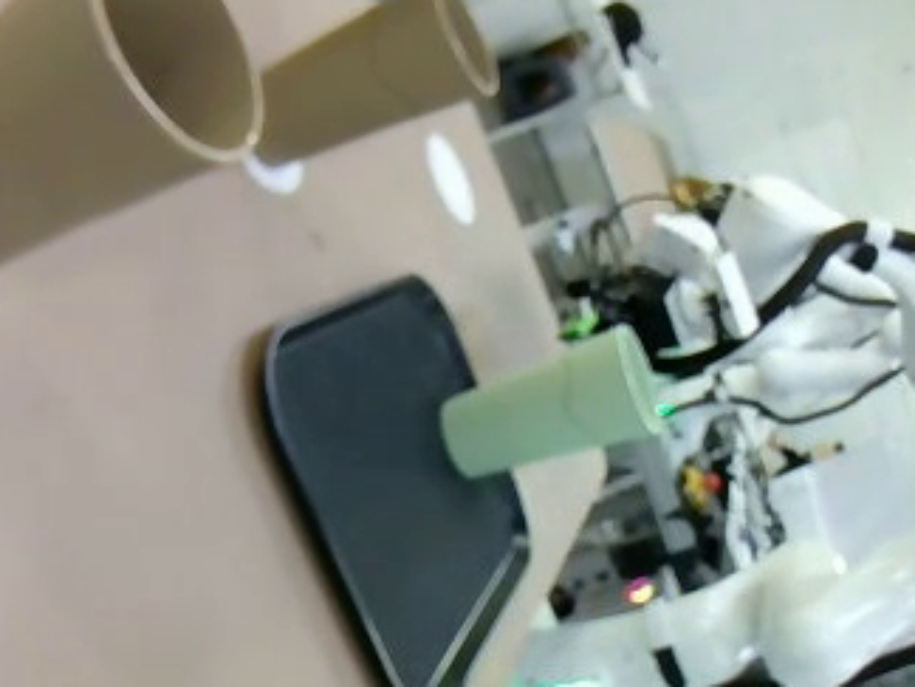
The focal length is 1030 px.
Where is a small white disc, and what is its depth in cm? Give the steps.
Pixel: (453, 176)
Edge pixels: (430, 137), (471, 221)
Span in the image = √((471 − 430)² + (221 − 137)²) = 93 px
Physical span ≈ 9.9 cm
Distance from the camera = focal length × physical span / span in the image = 1030 × 9.9 / 93 = 109.6 cm
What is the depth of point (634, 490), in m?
2.908
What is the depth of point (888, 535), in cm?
267.5
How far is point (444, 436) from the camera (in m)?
0.809
